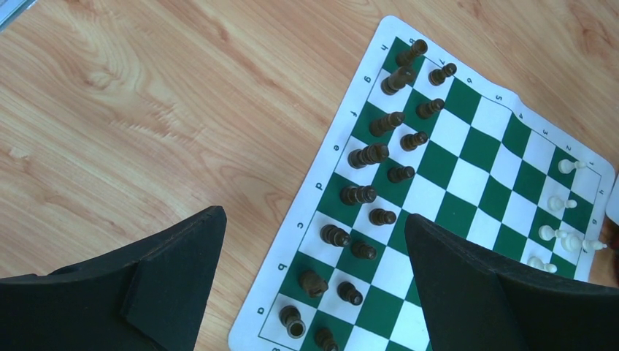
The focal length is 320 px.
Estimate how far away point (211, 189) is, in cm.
25.1
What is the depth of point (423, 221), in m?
0.13
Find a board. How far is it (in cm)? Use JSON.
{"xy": [486, 179], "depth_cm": 32.0}
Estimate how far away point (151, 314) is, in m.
0.08
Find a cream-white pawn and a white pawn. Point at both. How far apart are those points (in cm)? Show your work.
Cream-white pawn: pixel (558, 204), depth ≈ 34.0 cm
White pawn: pixel (568, 166), depth ≈ 34.6 cm
Difference in the image plane ≈ 4.5 cm
Depth difference = 34.6 - 34.0 = 0.6 cm
Total distance = √(difference in the image plane² + depth difference²) = √(4.5² + 0.6²) = 4.5 cm
